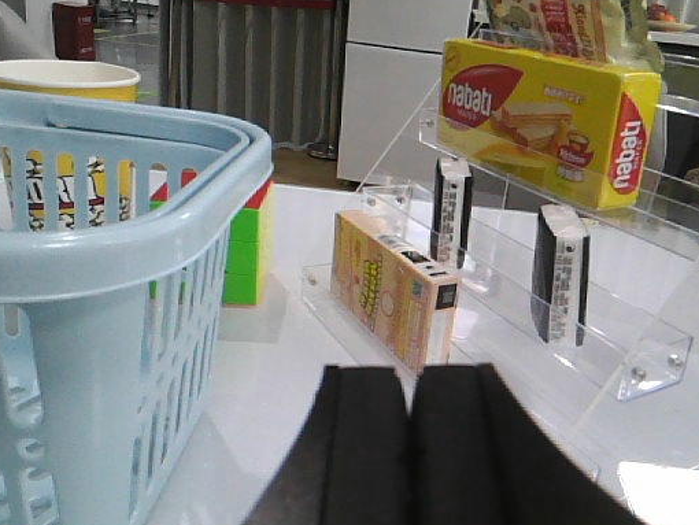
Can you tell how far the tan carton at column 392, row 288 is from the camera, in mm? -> 501 millimetres.
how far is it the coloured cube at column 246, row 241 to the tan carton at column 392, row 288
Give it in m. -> 0.138 metres.
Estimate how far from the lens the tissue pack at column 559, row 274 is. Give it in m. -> 0.400 metres.
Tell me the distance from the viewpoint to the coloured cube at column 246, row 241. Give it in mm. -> 558 millimetres.
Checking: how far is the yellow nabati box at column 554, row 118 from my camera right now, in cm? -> 46.8 centimetres.
